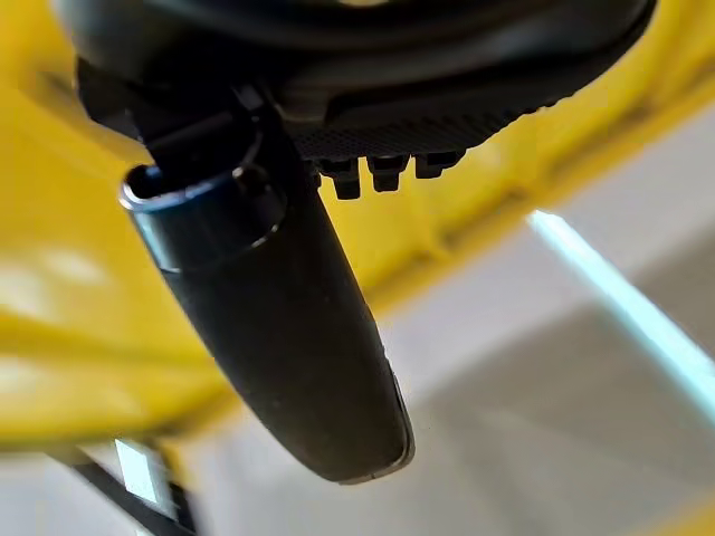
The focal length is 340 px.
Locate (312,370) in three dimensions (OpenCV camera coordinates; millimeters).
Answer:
(-10, 20, 75)

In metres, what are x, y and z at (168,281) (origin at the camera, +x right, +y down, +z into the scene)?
(-0.030, 0.000, 0.054)

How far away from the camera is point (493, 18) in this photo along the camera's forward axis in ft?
0.163

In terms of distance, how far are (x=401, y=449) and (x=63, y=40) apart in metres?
0.234

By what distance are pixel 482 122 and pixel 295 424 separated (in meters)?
0.076

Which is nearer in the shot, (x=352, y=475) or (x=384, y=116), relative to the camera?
(x=384, y=116)

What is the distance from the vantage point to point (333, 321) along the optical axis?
7.3 centimetres

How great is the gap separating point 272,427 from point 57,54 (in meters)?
0.208

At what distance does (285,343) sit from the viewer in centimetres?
6.3

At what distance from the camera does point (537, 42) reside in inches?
1.90

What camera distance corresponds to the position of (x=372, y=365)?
0.083 m

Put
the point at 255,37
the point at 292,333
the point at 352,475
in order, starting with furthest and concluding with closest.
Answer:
the point at 352,475 > the point at 292,333 > the point at 255,37

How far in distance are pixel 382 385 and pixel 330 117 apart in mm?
63

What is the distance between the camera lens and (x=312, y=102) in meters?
0.056

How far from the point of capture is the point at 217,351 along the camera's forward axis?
64 mm

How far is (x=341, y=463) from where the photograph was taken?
9.3 centimetres

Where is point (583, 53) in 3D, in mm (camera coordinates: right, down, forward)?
(33, -33, 49)

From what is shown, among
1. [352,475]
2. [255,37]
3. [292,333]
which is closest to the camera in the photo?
[255,37]

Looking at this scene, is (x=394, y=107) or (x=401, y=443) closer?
(x=394, y=107)

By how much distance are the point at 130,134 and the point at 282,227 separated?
0.075 feet

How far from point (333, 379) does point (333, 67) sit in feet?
0.202

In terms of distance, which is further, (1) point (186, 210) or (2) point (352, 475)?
(2) point (352, 475)

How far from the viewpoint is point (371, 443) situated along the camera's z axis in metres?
0.092
